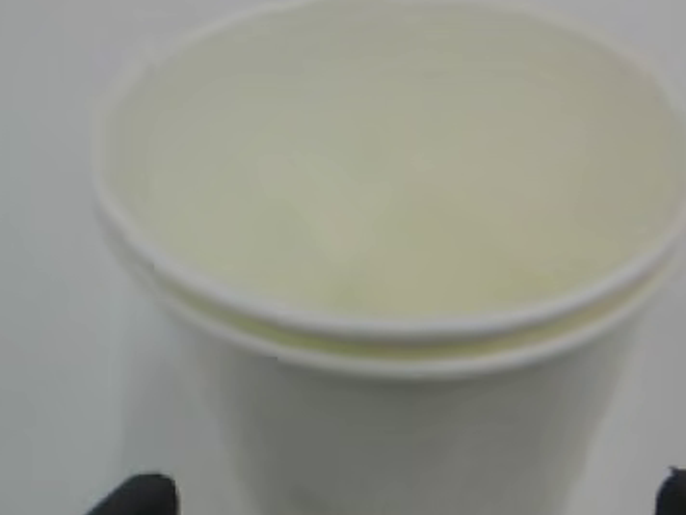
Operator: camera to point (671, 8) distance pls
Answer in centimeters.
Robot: 31.9 cm
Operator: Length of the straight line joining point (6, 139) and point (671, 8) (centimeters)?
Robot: 21.5 cm
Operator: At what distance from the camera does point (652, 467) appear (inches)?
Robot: 6.9 in
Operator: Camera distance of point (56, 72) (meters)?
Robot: 0.303 m
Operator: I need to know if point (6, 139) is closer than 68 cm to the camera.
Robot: yes
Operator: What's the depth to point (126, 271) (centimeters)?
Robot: 22.4 cm
